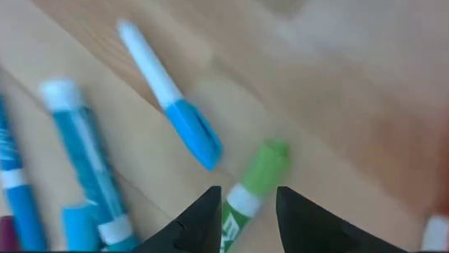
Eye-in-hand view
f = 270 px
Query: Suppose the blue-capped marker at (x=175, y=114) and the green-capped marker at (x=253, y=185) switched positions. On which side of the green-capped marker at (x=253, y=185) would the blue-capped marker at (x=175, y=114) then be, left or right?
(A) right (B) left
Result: A
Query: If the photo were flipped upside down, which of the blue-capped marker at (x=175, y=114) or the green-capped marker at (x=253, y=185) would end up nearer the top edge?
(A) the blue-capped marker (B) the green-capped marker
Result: B
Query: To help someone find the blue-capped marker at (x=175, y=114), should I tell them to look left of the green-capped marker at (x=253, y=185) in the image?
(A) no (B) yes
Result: B
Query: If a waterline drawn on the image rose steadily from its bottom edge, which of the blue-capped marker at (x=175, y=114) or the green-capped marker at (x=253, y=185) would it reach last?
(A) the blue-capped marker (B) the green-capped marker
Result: A
